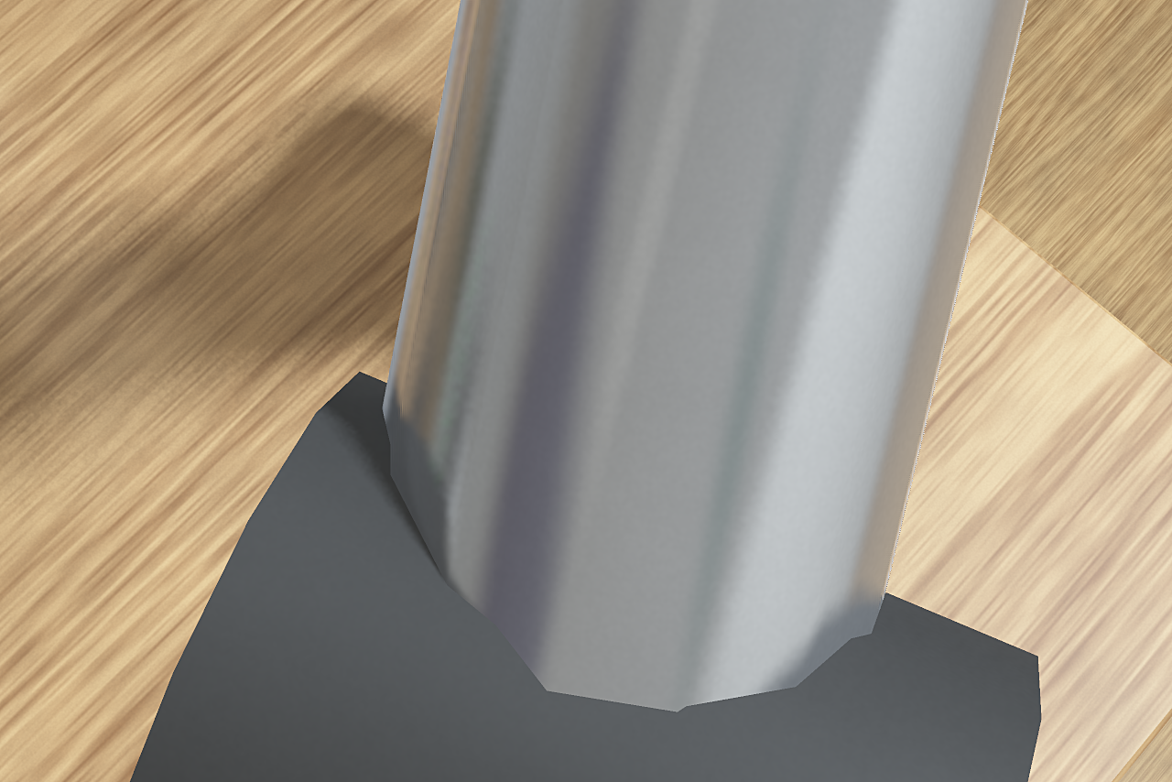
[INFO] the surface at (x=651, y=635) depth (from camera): 22.7 centimeters.
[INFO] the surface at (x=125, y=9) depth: 79.2 centimeters.
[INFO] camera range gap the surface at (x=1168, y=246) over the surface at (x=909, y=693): 148.4 centimeters.
